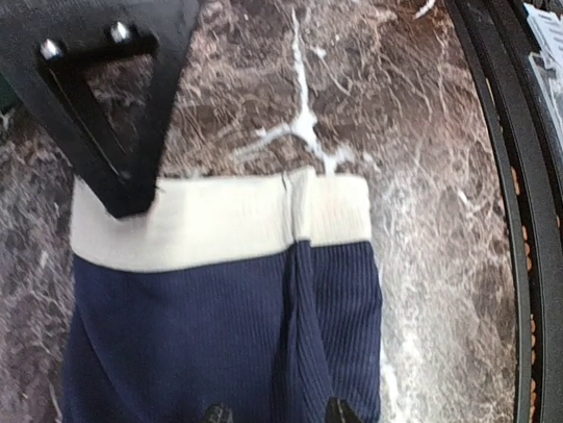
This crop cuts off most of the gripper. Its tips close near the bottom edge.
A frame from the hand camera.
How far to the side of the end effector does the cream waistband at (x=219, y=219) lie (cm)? left: 3 cm
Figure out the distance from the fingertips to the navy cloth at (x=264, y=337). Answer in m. 0.06 m
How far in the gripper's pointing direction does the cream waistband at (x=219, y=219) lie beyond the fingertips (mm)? 90 mm
